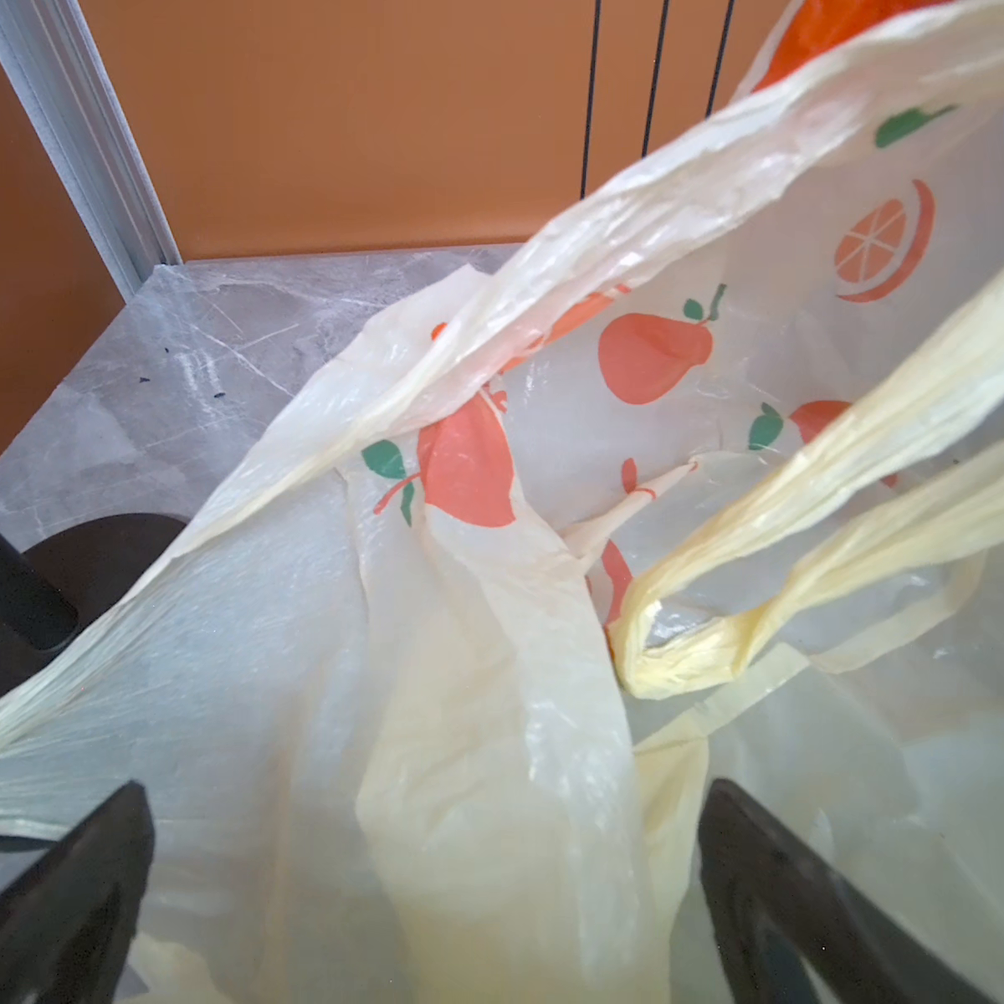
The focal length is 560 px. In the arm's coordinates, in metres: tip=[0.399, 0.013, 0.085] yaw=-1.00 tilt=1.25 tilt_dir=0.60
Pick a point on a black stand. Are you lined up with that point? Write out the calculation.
Black stand: pixel (43, 601)
Spot straight below the gripper: (457, 910)
Gap right in the picture ~ -0.130 m
Gap up in the picture ~ 0.075 m
Picture right, in the arm's axes = (cos(yaw), sin(yaw)) = (cos(-1.00), sin(-1.00)) = (0.540, -0.841)
Picture up, in the arm's axes = (-sin(yaw), cos(yaw)) = (0.841, 0.540)
Move = gap right * picture right + gap up * picture up = -0.130 * (0.540, -0.841) + 0.075 * (0.841, 0.540) = (-0.007, 0.150) m
Goal = tip + move = (0.399, 0.013) + (-0.007, 0.150) = (0.392, 0.163) m
Distance to move = sqrt((-0.007)**2 + 0.150**2) = 0.150 m
Lined up (within 0.02 m)? 0.150 >= 0.02, so no
